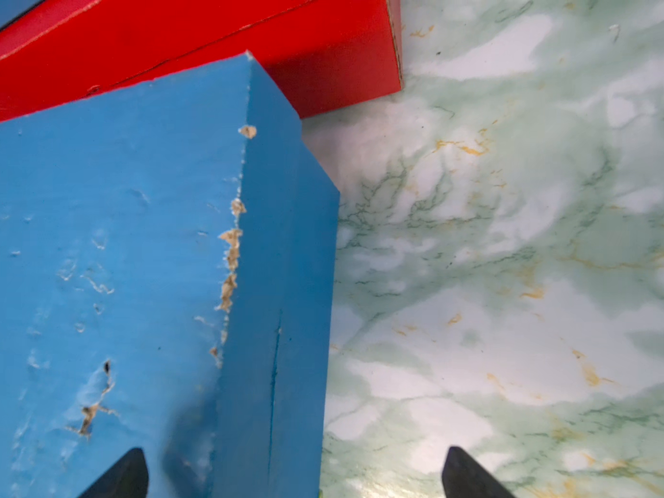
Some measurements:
Prompt: Give the up/down error between the gripper's forward axis and the red shoebox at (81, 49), measured in the wrist camera view.
Response: It's 116 mm up.

Prompt: lateral offset of the red shoebox from the gripper fingers?
Response: Looks like 115 mm to the left.

Prompt: Distance from the jaw tips to the red shoebox along the approach axis?
Response: 149 mm along the approach axis.

